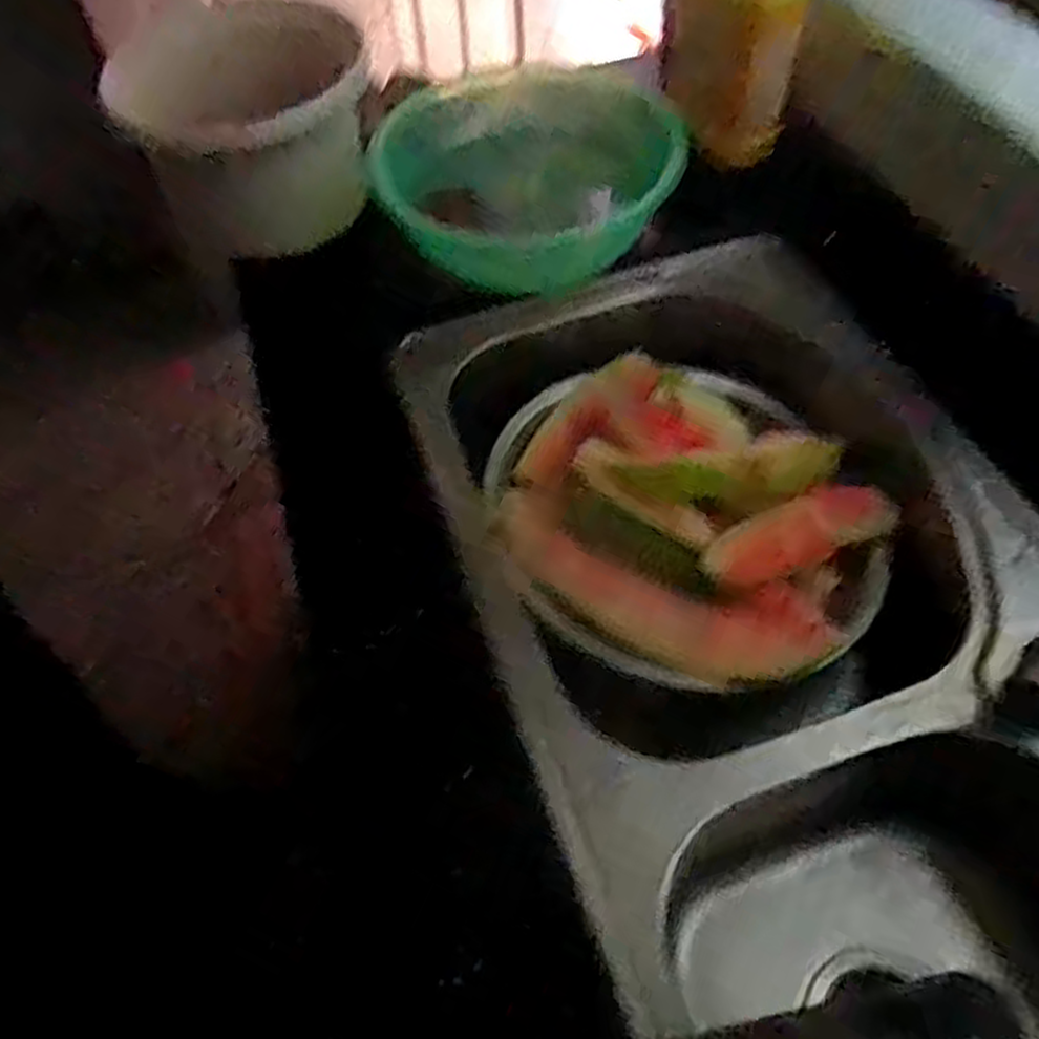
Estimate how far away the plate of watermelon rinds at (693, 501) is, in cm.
71.1
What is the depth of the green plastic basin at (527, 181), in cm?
82.5
